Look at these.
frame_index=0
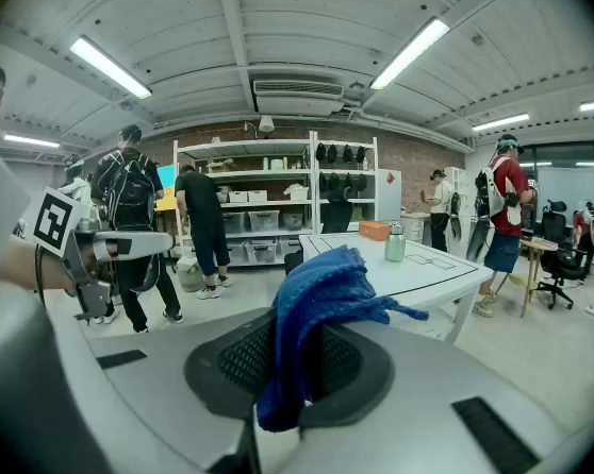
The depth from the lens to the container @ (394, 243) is fifty-four centimetres.
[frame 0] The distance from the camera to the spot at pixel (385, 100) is two hundred sixteen centimetres.
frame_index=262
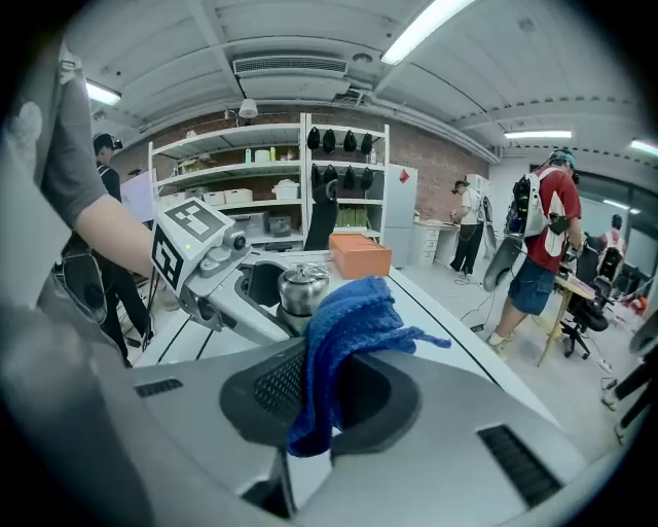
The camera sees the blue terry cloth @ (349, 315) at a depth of eight centimetres.
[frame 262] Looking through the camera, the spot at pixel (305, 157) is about one hundred fifty-one centimetres away.
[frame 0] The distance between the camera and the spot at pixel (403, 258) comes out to fifty-six centimetres.
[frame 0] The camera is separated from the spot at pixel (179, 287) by one hundred eighty-six centimetres.
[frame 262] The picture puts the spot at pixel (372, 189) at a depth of two hundred two centimetres.
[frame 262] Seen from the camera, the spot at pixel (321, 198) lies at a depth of one hundred six centimetres.
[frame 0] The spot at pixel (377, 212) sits two hundred thirty-six centimetres from the camera.
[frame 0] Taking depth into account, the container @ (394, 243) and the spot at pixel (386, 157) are three hundred twenty-eight centimetres apart.
